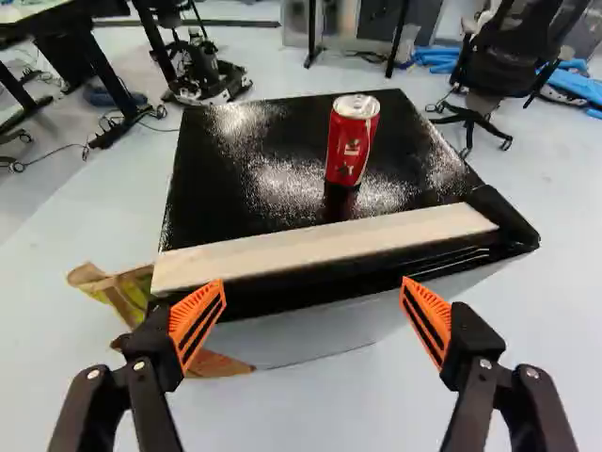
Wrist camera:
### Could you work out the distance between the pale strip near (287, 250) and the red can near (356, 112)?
7.0 inches

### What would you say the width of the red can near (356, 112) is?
2.1 inches

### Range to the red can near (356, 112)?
9.9 inches

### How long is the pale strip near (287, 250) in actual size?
16.7 inches

